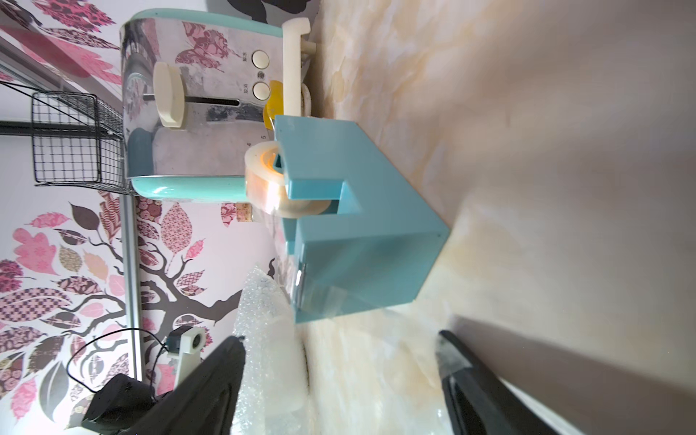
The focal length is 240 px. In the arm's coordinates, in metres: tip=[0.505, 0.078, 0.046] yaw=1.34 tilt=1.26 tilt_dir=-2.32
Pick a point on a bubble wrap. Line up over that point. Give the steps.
Bubble wrap: pixel (266, 319)
Where the gripper would land: (422, 334)
Error right in the picture ≈ -0.295 m
Error up in the picture ≈ -0.096 m (measured in the arm's xy plane; from this camera angle, the point appears above the landing spot)
Picture right, in the arm's axes = (cos(yaw), sin(yaw)) = (cos(1.34), sin(1.34)) = (0.229, 0.973)
Picture up, in the arm's axes = (-sin(yaw), cos(yaw)) = (-0.973, 0.229)
Move = error right × picture right + error up × picture up = -0.295 × (0.229, 0.973) + (-0.096) × (-0.973, 0.229) = (0.026, -0.309) m
Goal = tip + move = (0.505, 0.078) + (0.026, -0.309) = (0.531, -0.231) m
Distance to move = √(0.026² + (-0.309)²) = 0.310 m
Lined up before moving (within 0.02 m)? 0.310 ≥ 0.02, so no
